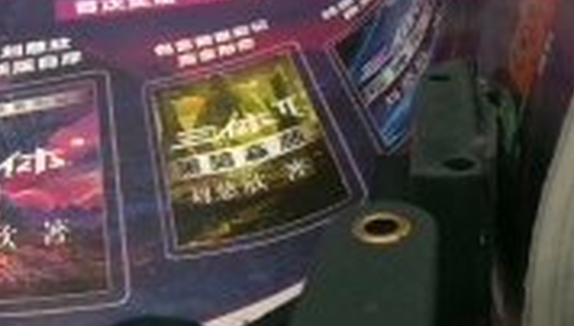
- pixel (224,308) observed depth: 14.5 centimetres
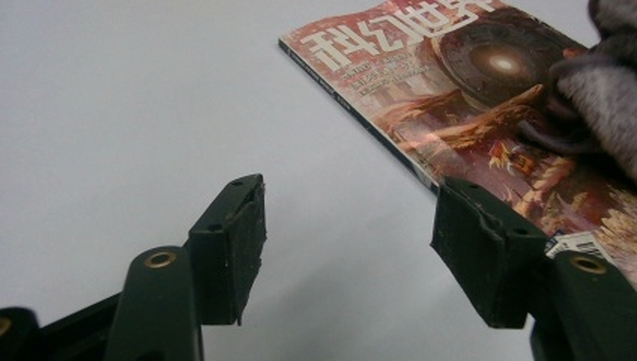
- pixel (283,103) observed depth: 19.1 centimetres
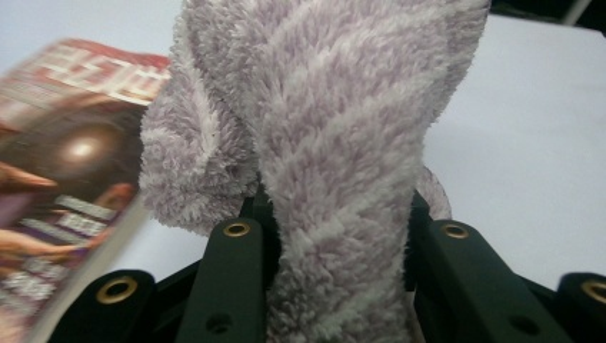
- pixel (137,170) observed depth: 18.1 centimetres
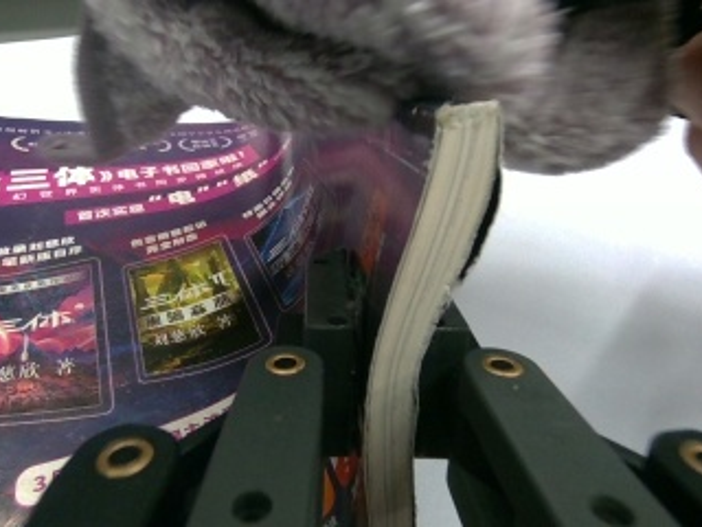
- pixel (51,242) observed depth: 17.7 centimetres
